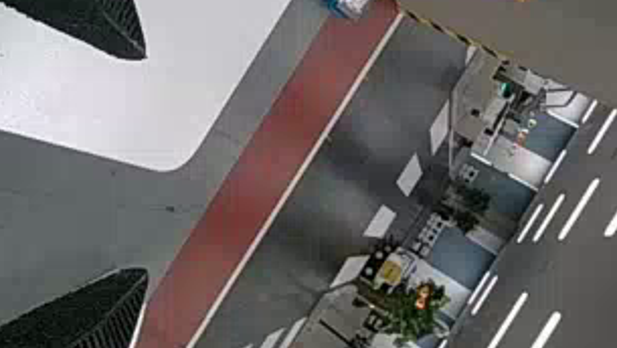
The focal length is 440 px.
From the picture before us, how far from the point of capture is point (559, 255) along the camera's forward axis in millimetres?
7074

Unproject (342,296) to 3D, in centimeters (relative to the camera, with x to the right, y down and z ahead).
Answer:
(57.8, 204.8, 740.5)

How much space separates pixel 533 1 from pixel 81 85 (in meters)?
2.235

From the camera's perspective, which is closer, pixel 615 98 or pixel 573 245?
pixel 615 98

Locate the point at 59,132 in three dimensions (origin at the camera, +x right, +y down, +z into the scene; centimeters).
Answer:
(-19.4, -3.3, 34.4)

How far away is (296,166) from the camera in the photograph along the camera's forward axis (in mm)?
3011

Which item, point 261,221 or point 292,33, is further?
point 261,221

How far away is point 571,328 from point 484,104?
3.405 metres

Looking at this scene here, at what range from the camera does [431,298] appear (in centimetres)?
923.8

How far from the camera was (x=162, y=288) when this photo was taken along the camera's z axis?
2.368 m

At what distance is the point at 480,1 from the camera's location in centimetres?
228.4

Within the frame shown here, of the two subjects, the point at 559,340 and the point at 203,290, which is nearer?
the point at 203,290

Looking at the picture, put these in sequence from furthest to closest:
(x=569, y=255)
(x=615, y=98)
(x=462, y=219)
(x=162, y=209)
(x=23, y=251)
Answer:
1. (x=462, y=219)
2. (x=569, y=255)
3. (x=615, y=98)
4. (x=162, y=209)
5. (x=23, y=251)

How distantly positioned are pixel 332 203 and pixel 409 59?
1509mm

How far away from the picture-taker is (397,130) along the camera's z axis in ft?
15.856

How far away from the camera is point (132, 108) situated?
389mm

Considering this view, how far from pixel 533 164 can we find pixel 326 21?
12.035 metres

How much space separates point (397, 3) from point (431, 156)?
541.5 centimetres

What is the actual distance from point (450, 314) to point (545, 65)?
11553 mm

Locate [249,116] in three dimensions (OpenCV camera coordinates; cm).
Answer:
(-28.6, -28.3, 214.7)

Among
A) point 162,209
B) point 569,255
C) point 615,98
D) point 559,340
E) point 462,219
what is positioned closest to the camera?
point 162,209

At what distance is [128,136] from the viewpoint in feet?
1.326

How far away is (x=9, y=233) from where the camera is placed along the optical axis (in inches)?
54.10
